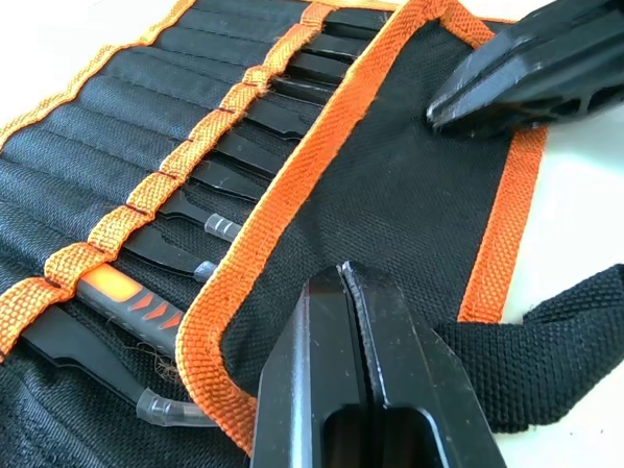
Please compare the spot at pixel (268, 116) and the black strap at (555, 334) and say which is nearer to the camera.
the black strap at (555, 334)

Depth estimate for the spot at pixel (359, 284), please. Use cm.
8 centimetres

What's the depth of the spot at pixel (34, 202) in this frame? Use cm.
12 centimetres

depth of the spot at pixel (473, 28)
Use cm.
15 centimetres

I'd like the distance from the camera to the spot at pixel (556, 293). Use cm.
10 centimetres

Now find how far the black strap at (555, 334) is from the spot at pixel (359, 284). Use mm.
43 millimetres

